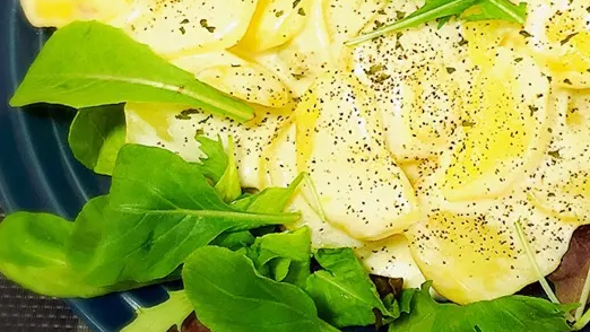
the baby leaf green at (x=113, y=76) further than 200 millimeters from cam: Yes
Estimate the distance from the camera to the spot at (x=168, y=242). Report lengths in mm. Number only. 304
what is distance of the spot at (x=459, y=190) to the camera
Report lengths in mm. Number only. 313
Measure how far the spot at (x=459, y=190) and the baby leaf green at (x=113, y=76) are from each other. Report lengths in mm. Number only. 107
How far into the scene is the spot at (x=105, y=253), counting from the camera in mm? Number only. 297
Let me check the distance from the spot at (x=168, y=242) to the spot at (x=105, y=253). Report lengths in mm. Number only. 18
